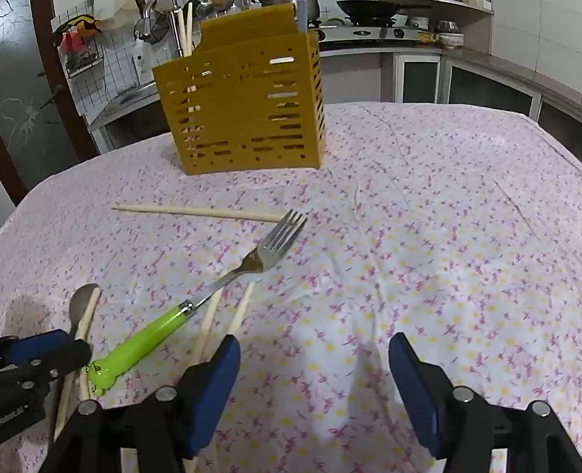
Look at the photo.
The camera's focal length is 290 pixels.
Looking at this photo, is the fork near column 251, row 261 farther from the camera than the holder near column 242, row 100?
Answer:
No.
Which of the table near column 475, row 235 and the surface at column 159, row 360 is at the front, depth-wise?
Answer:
The surface at column 159, row 360.
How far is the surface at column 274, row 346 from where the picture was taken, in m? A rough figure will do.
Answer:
0.14 metres.
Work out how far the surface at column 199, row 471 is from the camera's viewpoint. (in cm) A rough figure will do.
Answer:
10 centimetres.
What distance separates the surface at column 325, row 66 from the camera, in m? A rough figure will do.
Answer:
0.99 metres.
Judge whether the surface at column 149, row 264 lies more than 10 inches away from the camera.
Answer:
No.
